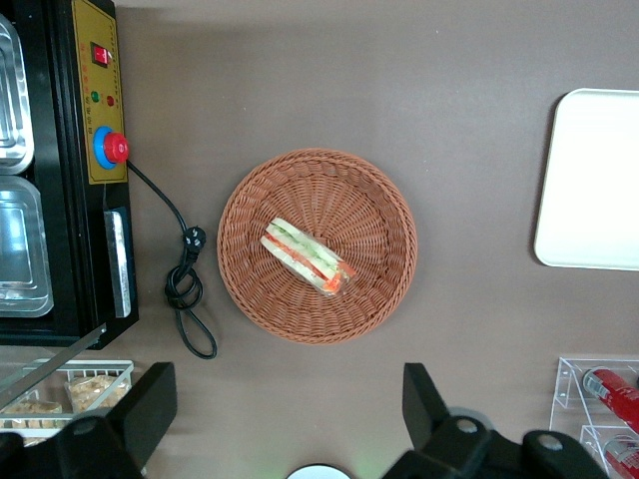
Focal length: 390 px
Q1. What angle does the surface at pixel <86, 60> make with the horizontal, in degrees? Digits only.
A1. 88

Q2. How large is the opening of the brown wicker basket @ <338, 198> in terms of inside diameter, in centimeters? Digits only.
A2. 27

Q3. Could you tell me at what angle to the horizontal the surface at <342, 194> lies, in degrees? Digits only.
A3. 2

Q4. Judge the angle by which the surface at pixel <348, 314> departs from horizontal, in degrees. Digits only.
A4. 52

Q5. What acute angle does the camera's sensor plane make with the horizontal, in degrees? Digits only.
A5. 11

